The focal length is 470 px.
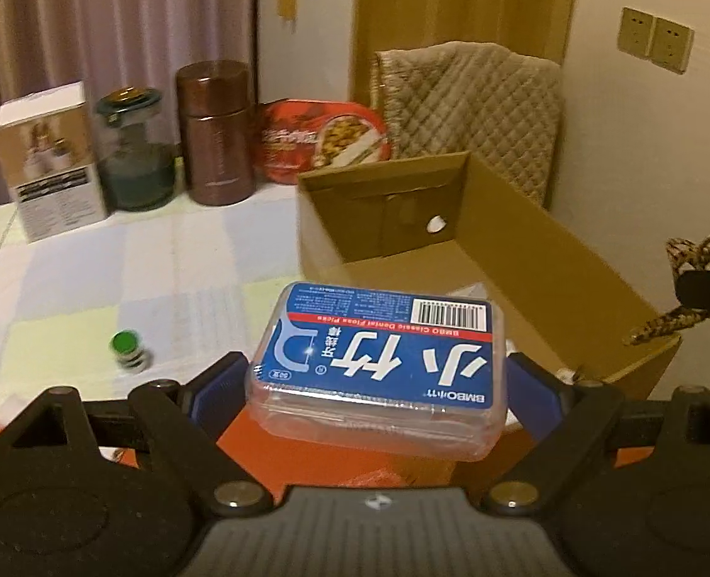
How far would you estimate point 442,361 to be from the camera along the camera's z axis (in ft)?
0.469

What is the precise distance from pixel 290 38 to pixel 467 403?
1.115m

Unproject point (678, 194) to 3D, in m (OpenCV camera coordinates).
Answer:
(0.608, -0.164, 0.722)

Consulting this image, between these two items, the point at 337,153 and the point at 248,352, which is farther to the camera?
the point at 337,153

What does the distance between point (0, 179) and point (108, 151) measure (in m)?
1.151

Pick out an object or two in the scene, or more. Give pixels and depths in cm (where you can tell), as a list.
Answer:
- glass jar (135, 155)
- open cardboard box (547, 250): 44.3 cm
- checked tablecloth (75, 275): 52.6 cm
- brown canister (214, 133): 59.6 cm
- white carton (53, 168): 52.9 cm
- red food pack (321, 140): 67.5 cm

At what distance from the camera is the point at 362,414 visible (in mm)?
136

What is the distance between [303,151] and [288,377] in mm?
592

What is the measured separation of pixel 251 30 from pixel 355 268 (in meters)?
1.148

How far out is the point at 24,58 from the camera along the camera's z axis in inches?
40.95

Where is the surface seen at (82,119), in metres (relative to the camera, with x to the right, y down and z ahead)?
(-0.364, -0.212, 0.517)

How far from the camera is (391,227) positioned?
55.4 centimetres

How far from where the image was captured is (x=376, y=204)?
1.727ft

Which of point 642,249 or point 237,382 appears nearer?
point 237,382

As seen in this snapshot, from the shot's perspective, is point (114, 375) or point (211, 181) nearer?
point (114, 375)

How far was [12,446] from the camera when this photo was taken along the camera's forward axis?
66 mm

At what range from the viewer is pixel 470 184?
1.781ft

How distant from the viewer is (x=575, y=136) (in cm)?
92.7
